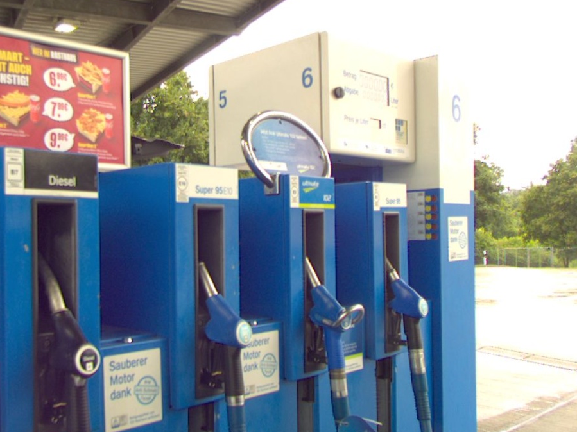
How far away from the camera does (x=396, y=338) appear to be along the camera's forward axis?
10.2m

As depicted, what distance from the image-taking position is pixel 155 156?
159 cm

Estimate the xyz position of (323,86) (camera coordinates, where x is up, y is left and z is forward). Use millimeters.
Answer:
(362, -95, 1915)

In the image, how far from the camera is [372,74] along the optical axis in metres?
2.15

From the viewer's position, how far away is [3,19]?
1.40m

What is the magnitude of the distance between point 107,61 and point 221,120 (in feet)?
2.77

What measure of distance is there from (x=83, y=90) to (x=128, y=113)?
19 cm

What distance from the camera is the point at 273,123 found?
6.04ft

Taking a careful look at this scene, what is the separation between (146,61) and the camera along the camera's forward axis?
5.47ft

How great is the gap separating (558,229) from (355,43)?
5848cm

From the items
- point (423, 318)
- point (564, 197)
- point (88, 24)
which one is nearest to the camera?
point (88, 24)

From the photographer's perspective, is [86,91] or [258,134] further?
[258,134]

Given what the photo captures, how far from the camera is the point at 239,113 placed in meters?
2.19

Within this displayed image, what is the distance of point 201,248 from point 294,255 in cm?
48

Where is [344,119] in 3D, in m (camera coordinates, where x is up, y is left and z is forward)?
(0.29, -0.16, 2.04)

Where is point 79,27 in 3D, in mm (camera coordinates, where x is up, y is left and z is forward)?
(447, 509, 1510)

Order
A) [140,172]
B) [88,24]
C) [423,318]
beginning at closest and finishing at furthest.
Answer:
[88,24] < [140,172] < [423,318]

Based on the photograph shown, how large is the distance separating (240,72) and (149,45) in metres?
0.72

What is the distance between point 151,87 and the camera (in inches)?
61.4

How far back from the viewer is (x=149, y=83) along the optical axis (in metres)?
1.57

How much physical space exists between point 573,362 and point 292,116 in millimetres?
7859

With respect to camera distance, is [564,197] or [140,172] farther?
[564,197]

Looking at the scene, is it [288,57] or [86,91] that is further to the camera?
[288,57]
